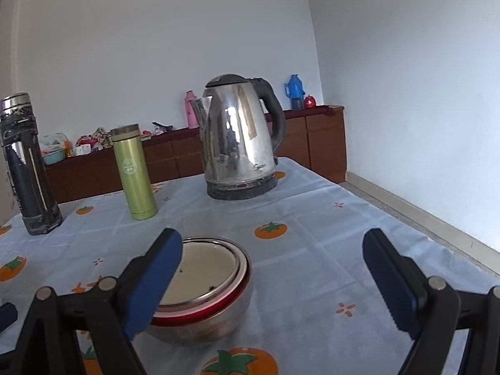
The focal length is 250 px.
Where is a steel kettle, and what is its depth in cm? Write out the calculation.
Pixel: (238, 144)
Edges: (230, 74), (254, 196)
Apparent size = √((254 - 230)² + (196 - 74)²) = 124 px
Real size ≈ 25.4 cm
Depth = focal length × real size / apparent size = 250 × 25.4 / 124 = 51.2 cm
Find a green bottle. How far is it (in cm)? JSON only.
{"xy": [126, 138], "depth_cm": 41.6}
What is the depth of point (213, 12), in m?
2.225
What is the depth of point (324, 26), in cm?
232.4
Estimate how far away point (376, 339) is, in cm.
16.2
